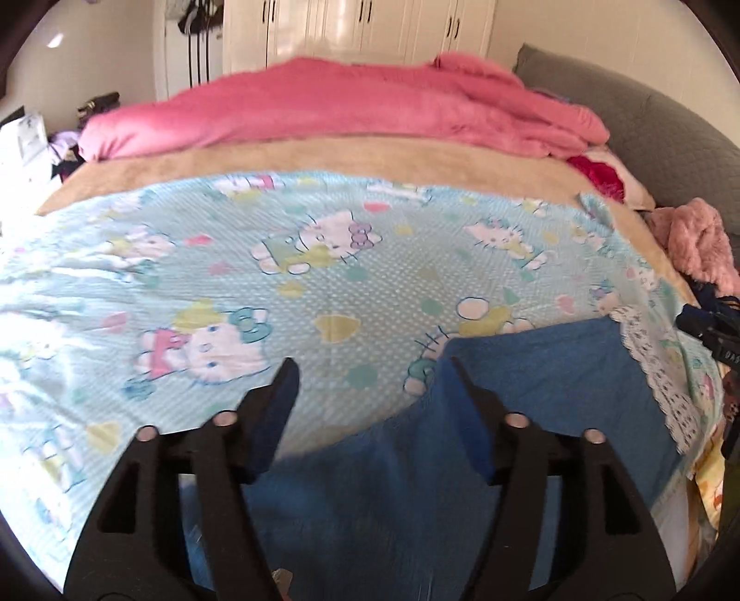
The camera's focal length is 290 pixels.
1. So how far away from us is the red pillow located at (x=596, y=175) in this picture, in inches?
28.2 in
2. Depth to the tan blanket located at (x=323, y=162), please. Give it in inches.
17.3 in
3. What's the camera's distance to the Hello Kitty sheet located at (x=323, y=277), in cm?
25.8 cm
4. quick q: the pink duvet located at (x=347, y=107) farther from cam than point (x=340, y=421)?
yep
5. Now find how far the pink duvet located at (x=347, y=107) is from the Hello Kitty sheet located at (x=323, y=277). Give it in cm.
49.6 cm
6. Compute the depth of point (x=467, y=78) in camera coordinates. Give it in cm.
75.9 cm
